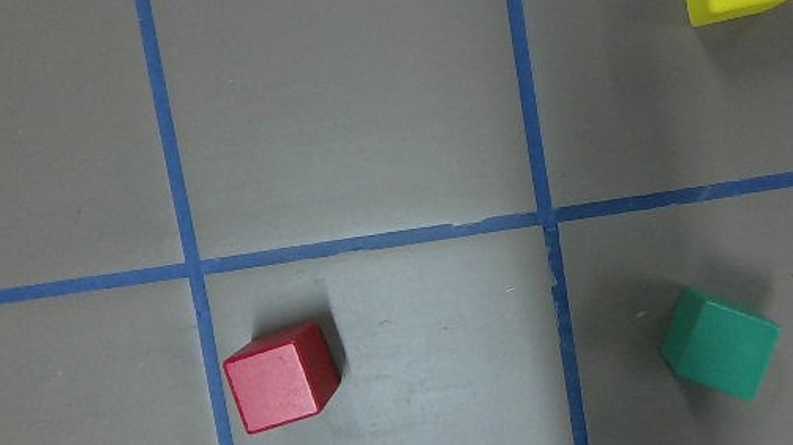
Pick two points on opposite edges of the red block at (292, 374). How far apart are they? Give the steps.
Physical span: about 6.5 cm
Endpoints: (234, 394), (333, 361)
Apparent span = sqrt((333 - 234)^2 + (394 - 361)^2) = 104 px
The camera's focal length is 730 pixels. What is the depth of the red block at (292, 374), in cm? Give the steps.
Distance from the camera = focal length * physical span / apparent span = 730 * 6.5 / 104 = 45.6 cm
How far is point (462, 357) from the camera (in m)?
0.495
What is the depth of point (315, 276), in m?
0.493
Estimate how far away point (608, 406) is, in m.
0.494
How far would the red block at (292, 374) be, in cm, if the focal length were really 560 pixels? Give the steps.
Distance from the camera = focal length * physical span / apparent span = 560 * 6.5 / 104 = 35.0 cm
